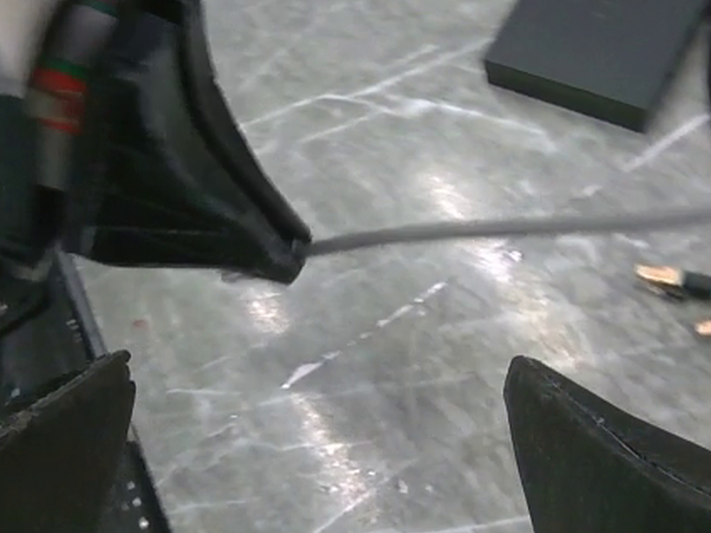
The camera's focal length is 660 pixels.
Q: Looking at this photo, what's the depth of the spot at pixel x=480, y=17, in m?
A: Roughly 0.440 m
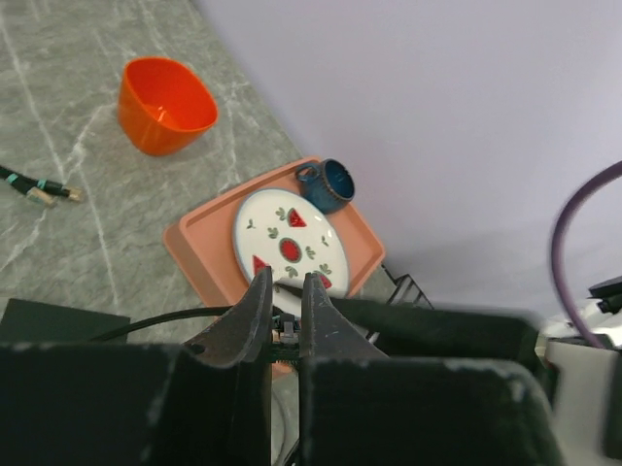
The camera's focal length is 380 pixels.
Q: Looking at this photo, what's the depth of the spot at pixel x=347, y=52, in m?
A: Roughly 0.648 m
